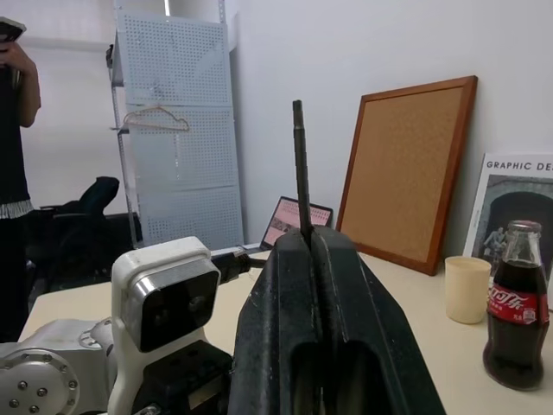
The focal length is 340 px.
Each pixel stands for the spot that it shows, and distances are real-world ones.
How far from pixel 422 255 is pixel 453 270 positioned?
0.631 feet

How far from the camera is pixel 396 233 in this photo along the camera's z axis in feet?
2.457

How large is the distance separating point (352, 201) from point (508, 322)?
54.2cm

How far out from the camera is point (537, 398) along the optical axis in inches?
13.89

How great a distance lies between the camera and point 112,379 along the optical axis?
198mm

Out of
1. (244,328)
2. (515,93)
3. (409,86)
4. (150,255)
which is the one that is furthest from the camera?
(409,86)

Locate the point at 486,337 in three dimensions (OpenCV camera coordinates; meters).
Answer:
(0.289, 0.174, 0.456)

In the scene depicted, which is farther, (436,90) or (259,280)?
(436,90)

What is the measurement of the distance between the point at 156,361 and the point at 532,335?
14.92 inches

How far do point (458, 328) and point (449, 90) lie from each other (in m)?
0.485

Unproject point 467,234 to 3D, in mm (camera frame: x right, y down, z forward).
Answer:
(403, 54, 700)

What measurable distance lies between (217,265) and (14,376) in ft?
0.419

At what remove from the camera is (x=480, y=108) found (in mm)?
666

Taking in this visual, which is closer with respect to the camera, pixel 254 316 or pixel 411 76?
pixel 254 316

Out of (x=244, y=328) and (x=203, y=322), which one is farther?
(x=203, y=322)

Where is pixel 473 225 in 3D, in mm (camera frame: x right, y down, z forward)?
(375, 31, 629)

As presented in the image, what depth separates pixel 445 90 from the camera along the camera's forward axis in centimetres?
71.1

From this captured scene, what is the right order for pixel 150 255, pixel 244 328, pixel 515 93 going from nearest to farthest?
pixel 244 328 < pixel 150 255 < pixel 515 93

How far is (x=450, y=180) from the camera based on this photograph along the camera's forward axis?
2.189 feet

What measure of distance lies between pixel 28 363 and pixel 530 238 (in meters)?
0.452

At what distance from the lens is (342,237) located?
8.6cm

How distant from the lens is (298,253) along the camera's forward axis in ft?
0.262

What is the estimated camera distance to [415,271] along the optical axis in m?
0.691
